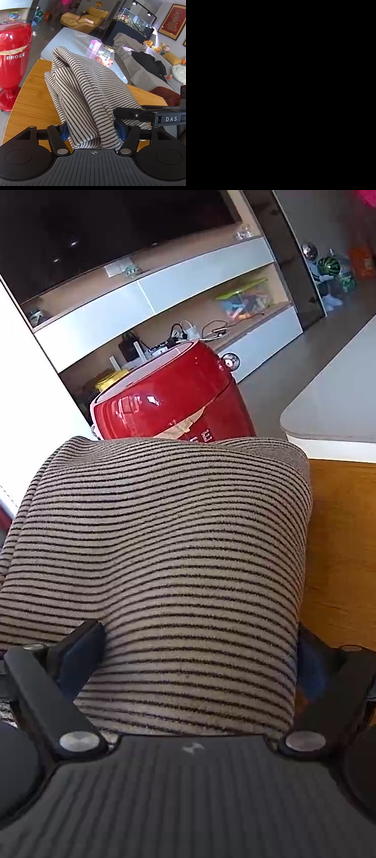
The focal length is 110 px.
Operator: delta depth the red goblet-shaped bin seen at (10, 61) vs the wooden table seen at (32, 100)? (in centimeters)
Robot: 17.9 cm
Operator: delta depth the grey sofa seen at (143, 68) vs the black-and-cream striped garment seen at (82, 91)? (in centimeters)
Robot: 111.4 cm
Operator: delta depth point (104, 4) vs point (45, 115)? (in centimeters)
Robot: 398.7 cm
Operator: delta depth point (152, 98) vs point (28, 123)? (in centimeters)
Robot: 26.8 cm
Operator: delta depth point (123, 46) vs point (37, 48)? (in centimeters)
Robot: 36.7 cm
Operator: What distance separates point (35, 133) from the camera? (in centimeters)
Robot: 7.8 cm
